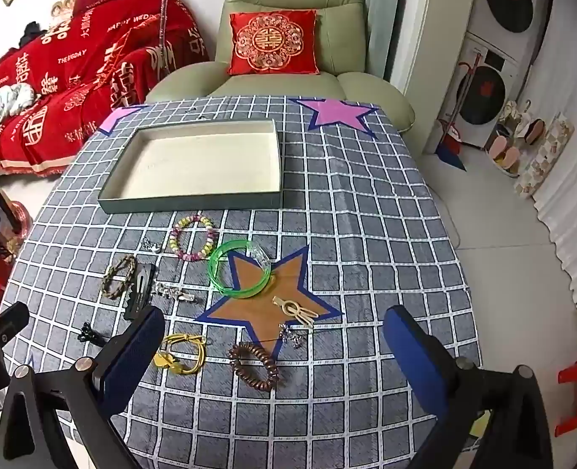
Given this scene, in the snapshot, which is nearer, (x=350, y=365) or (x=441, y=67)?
(x=350, y=365)

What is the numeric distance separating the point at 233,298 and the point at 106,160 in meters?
0.415

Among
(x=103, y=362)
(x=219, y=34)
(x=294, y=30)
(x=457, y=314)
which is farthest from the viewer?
(x=219, y=34)

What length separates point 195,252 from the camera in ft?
1.059

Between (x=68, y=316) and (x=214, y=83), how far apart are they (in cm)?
96.4

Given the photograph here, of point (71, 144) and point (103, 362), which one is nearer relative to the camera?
point (103, 362)

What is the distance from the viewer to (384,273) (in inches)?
12.76

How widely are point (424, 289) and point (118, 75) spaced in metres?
1.239

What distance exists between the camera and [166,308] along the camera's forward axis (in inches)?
10.81

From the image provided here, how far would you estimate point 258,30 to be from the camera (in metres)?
0.901

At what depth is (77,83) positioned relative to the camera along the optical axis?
1.047 m

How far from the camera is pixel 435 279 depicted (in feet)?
1.057

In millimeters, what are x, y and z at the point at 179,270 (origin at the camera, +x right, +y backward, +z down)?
(-137, -305, 45)

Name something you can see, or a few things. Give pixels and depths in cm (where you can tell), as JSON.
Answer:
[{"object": "green bangle", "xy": [240, 269]}, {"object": "brown coil hair tie", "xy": [257, 365]}, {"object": "shallow cream-lined tray", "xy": [191, 203], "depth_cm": 35.0}, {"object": "bead bracelet", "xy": [193, 238]}, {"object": "black hair clip", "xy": [139, 290], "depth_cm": 28.1}, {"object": "braided rope bracelet", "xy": [119, 276]}]

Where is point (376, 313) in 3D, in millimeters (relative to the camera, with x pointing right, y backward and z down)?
(107, -291, 94)

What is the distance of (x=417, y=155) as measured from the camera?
1.424 metres

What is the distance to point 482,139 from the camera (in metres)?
1.562

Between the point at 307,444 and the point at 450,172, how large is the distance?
173.6 centimetres
